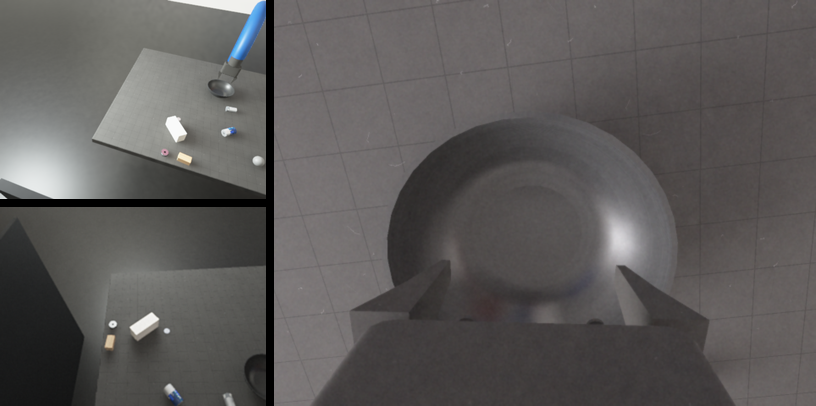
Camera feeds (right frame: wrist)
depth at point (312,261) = 24.1 cm
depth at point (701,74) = 20.6 cm
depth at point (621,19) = 19.8 cm
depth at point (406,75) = 20.7 cm
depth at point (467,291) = 23.0 cm
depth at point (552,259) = 23.6 cm
